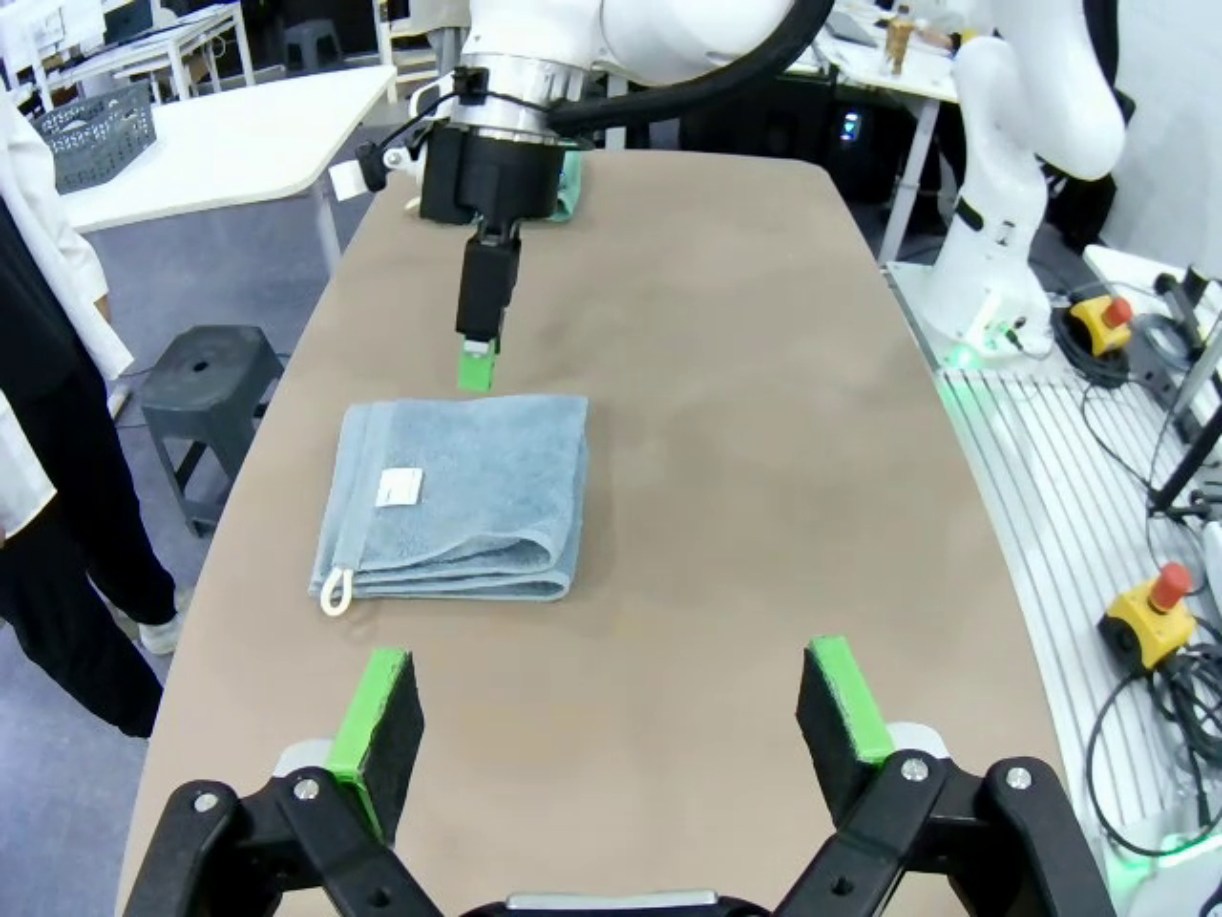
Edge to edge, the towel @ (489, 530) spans 19 centimeters.
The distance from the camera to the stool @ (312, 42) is 299 centimeters.
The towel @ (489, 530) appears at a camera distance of 47 centimeters.
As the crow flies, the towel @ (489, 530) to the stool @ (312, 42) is 376 centimeters.
